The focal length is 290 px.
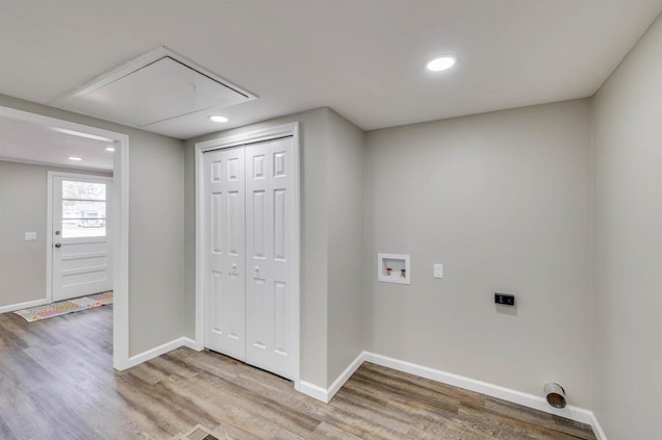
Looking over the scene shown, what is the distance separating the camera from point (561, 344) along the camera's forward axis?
217cm

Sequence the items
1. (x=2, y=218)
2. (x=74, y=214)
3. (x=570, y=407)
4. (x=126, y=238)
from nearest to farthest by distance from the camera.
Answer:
(x=570, y=407), (x=126, y=238), (x=2, y=218), (x=74, y=214)

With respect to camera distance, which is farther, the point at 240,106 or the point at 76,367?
the point at 76,367

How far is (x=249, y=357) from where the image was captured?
2.86m

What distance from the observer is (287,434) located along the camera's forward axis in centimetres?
198

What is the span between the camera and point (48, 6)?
4.00 ft

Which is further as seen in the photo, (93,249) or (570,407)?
(93,249)

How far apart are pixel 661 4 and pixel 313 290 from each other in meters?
2.45

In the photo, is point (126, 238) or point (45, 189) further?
point (45, 189)

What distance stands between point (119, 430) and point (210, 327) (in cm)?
119

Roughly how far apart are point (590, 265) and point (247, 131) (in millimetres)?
3018

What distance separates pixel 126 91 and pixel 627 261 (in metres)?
3.28

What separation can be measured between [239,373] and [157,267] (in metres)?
1.41

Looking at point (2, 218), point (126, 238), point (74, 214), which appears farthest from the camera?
point (74, 214)

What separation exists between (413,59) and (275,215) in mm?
1662

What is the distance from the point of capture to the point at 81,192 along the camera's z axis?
5.36 meters

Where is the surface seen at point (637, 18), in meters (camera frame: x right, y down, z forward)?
(1.35, -0.89, 1.27)

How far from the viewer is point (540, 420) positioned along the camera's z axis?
210cm

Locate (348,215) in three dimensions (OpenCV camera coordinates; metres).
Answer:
(0.16, -0.04, 2.68)

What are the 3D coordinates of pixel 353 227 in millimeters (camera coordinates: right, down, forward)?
(217, 69, 2769)

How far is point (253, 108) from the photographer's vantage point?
2.36m

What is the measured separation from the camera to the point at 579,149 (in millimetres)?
2120

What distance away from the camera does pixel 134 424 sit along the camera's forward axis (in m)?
2.06
